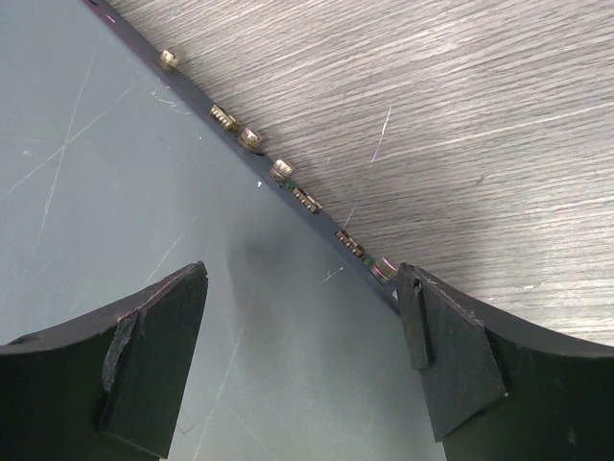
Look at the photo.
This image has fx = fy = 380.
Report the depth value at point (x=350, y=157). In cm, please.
About 19.2cm from the camera.
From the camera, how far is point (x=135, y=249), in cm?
I'd say 19.2cm.
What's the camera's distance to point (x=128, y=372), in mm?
Its depth is about 87mm.
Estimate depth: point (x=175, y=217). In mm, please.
Estimated at 181mm.
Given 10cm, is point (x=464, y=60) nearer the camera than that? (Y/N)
N.
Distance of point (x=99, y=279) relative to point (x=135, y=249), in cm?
Around 3.3cm.
